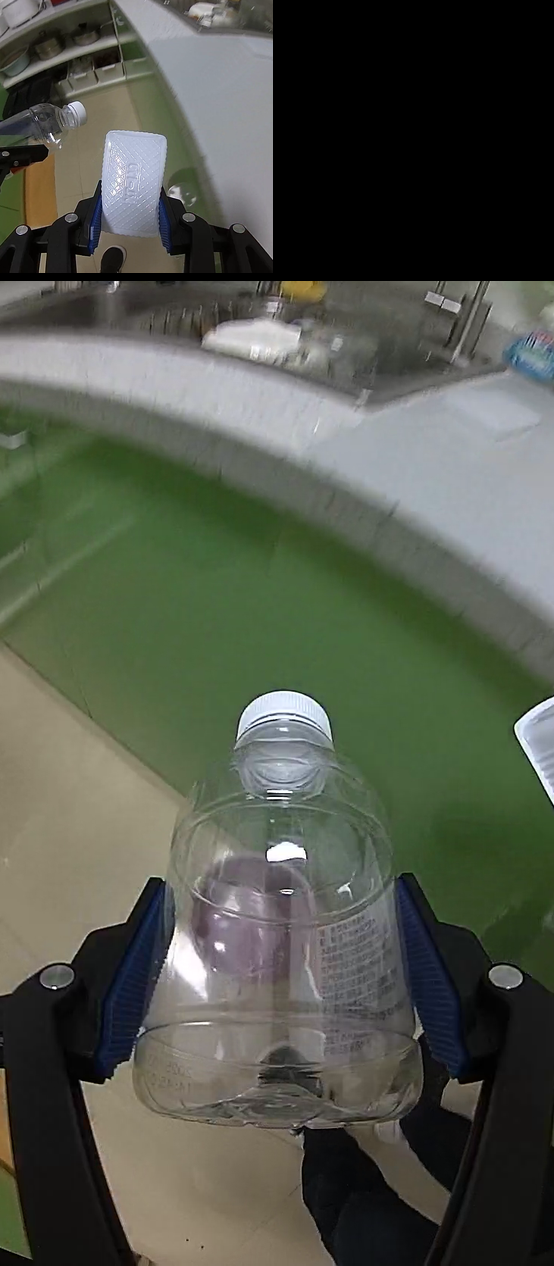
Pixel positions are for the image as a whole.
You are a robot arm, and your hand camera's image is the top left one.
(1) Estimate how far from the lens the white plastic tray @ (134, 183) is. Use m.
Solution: About 0.097 meters.
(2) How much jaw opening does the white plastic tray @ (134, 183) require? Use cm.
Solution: About 3.7 centimeters.
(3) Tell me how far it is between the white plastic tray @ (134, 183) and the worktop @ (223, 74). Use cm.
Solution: About 16.5 centimeters.
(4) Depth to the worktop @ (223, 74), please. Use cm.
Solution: About 16.3 centimeters.
